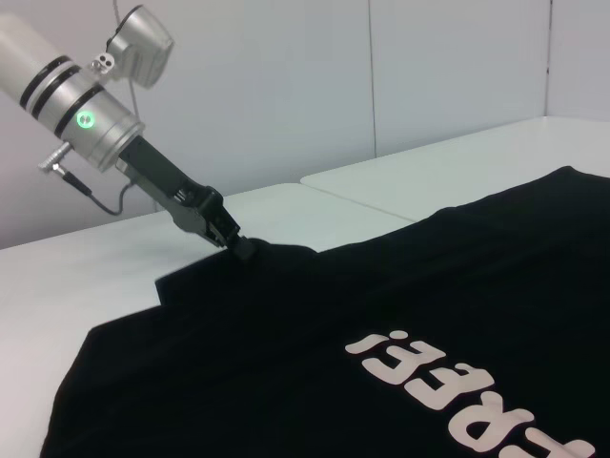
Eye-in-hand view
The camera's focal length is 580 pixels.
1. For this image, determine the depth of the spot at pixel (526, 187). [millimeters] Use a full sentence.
Relative to the camera, the spot at pixel (526, 187) sits at a depth of 747 mm.
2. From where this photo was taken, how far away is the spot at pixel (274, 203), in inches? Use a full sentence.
The depth of the spot at pixel (274, 203) is 31.5 in.
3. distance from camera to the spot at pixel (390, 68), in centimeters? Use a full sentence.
The camera sees the spot at pixel (390, 68) at a depth of 99.3 cm.
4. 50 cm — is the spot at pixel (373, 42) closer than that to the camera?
no
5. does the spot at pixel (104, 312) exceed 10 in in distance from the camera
yes
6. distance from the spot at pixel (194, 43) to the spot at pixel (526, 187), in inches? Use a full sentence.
The distance separating the spot at pixel (194, 43) and the spot at pixel (526, 187) is roughly 19.7 in.
